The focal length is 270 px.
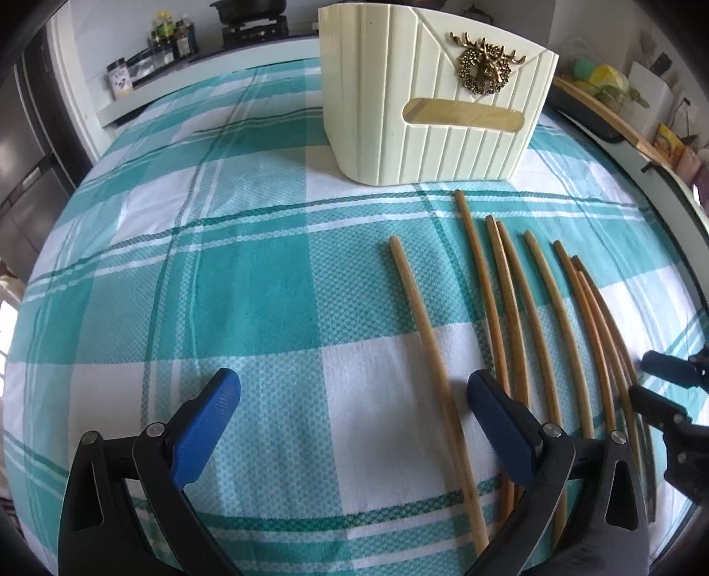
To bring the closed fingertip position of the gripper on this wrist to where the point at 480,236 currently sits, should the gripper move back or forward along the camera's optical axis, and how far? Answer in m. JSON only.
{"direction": "forward", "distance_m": 0.024}

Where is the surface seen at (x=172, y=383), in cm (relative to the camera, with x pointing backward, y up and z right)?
(-10.7, -4.4, -8.7)

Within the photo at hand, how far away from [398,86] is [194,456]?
18.7cm

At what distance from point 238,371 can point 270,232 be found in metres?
0.08

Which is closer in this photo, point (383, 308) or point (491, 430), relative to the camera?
point (491, 430)

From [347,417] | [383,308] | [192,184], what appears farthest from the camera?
[192,184]

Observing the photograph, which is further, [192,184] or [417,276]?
[192,184]

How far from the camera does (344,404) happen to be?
10.7 centimetres

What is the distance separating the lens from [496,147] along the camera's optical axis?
0.524 ft

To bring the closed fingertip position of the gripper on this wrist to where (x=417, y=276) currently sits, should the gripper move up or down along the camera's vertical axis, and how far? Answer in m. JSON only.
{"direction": "up", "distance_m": 0.043}

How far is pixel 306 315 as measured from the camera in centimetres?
12.8

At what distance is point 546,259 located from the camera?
0.485 feet

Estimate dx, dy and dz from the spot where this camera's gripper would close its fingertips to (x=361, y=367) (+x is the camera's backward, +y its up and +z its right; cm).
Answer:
(1.6, 0.3, 0.4)

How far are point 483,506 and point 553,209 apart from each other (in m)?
0.22

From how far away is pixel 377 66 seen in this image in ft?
0.34

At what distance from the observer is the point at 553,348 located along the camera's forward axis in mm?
117

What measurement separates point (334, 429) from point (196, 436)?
0.178 feet

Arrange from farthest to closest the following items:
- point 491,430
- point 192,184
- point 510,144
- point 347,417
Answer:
point 192,184 → point 510,144 → point 347,417 → point 491,430

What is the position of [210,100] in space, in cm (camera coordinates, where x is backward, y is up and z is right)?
(-30.9, 30.4, -22.4)

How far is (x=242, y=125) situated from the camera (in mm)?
240

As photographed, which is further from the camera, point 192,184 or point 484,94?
point 192,184

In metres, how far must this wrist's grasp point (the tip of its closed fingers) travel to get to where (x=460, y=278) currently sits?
0.07

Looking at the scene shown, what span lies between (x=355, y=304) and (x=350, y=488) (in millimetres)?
84

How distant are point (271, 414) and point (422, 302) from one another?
0.283 feet

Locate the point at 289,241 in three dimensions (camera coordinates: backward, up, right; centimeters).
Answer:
(-15.1, 2.9, -3.6)

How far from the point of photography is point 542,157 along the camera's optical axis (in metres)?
0.22

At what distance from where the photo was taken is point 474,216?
0.540ft
